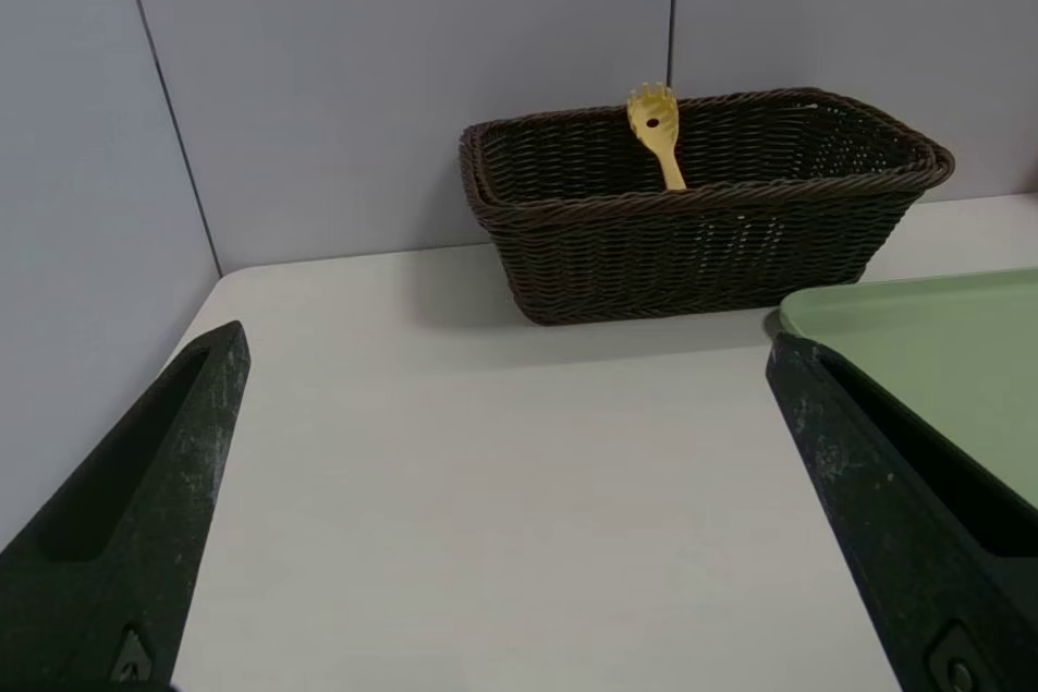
range the green tray at (1006, 351) to the dark basket at (727, 226) - 176 millimetres.
the dark basket length estimate - 267 millimetres.
